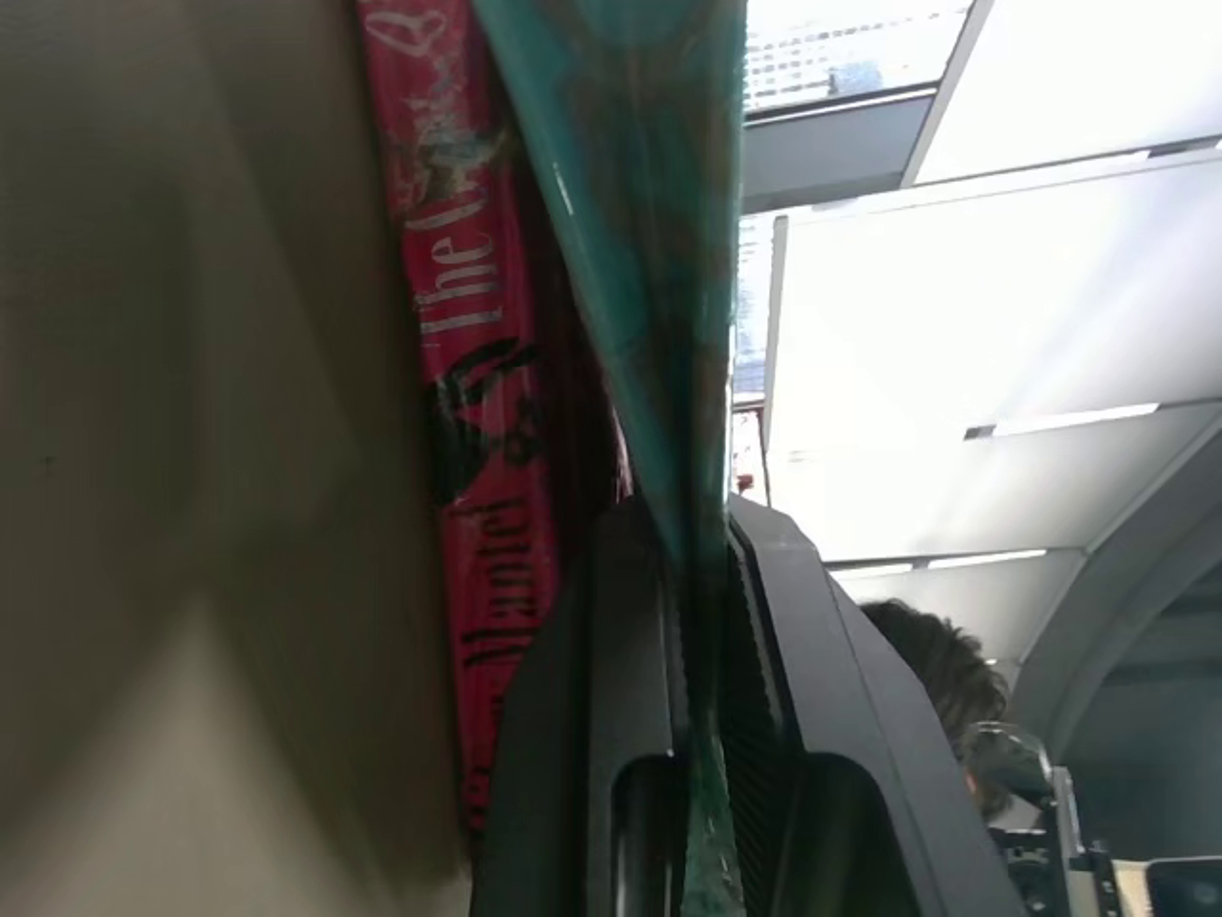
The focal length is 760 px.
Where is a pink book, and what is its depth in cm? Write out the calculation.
Location: (476, 381)
Edge pixels: (432, 413), (540, 399)
Apparent span = sqrt((540 - 432)**2 + (413 - 399)**2) = 109 px
True span ~ 1.5 cm
Depth = focal length * true span / apparent span = 760 * 1.5 / 109 = 10.5 cm
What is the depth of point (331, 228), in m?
0.092
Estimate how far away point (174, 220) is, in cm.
7.2
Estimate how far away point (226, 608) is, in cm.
7.6
